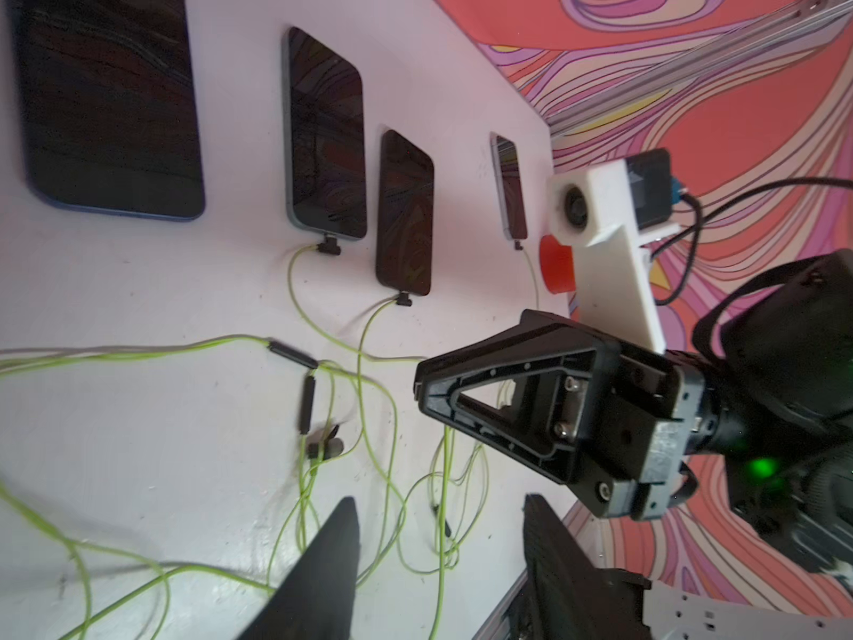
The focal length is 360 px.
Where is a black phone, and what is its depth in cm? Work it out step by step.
Position in the image: (401, 252)
Edge pixels: (402, 291), (408, 140)
Span in the image = √((408 − 402)² + (291 − 140)²) = 151 px
Physical span ≈ 15.0 cm
Distance = focal length × physical span ÷ span in the image = 360 × 15.0 ÷ 151 = 35.8 cm
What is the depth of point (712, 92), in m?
0.640
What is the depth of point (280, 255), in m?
0.253
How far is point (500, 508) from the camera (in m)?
0.447
